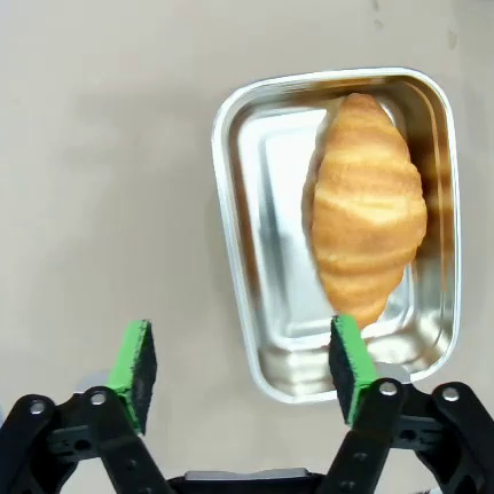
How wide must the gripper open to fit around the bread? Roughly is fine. I'd estimate 3 inches.
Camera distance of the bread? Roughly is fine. The depth is 9 inches.
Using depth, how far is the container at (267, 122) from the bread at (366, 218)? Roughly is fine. Estimated: 3 inches.
